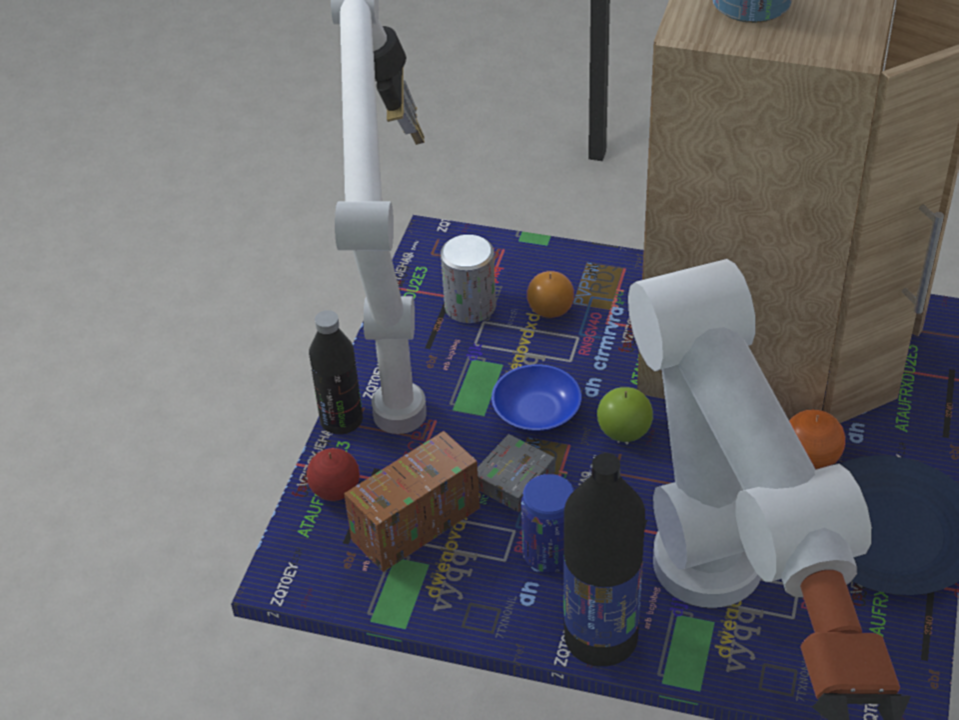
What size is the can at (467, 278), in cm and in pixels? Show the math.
Real span ≈ 12.4 cm
Edge pixels: (466, 235), (470, 322)
Span in pixels = √((470 − 466)² + (322 − 235)²) = 87 px
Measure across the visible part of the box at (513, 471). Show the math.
Real span ≈ 8.7 cm
Edge pixels: (491, 497), (534, 448)
Span in pixels = √((534 − 491)² + (497 − 448)²) = 65 px
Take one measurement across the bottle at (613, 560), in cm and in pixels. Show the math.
Real span ≈ 8.5 cm
Edge pixels: (564, 560), (642, 560)
Span in pixels = 642 − 564 = 78 px
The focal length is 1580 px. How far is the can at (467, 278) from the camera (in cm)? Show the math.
Depth = focal length × real span / span in pixels = 1580 × 12.4 / 87 = 225.2 cm
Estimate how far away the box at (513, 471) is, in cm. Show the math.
Depth = focal length × real span / span in pixels = 1580 × 8.7 / 65 = 211.5 cm
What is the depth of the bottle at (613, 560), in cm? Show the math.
Depth = focal length × real span / span in pixels = 1580 × 8.5 / 78 = 172.2 cm
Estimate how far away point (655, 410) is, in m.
2.123
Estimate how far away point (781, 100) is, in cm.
174.8
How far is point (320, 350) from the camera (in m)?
2.016
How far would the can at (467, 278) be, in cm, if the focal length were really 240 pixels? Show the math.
Depth = focal length × real span / span in pixels = 240 × 12.4 / 87 = 34.2 cm
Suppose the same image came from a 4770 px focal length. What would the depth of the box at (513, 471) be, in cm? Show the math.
Depth = focal length × real span / span in pixels = 4770 × 8.7 / 65 = 638.4 cm
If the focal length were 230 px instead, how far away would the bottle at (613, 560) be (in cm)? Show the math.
Depth = focal length × real span / span in pixels = 230 × 8.5 / 78 = 25.1 cm
